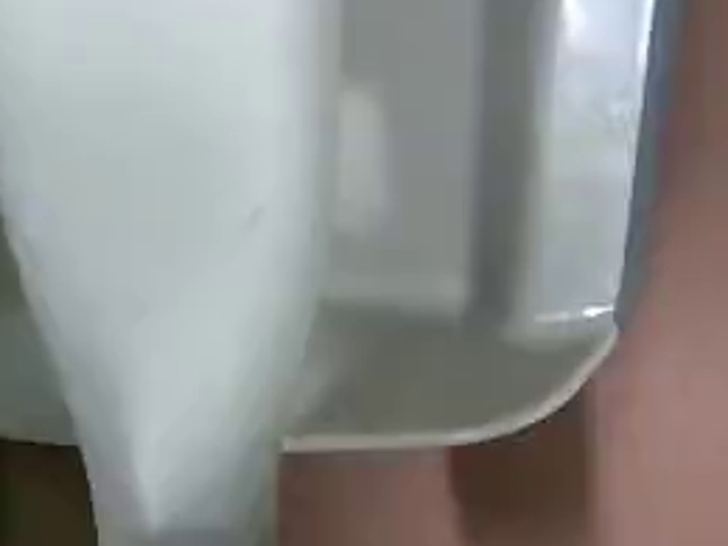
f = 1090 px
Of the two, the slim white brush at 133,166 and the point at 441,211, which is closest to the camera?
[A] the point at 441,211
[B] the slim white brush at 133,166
B

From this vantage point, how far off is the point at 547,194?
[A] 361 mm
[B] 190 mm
B

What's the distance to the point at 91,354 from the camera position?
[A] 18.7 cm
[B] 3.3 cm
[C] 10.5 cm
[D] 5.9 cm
C

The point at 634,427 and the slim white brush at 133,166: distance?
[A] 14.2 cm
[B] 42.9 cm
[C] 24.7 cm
A

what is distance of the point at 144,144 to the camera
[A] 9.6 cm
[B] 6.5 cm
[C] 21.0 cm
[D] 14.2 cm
A

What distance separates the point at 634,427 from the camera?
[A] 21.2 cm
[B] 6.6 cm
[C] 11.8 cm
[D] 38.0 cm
A

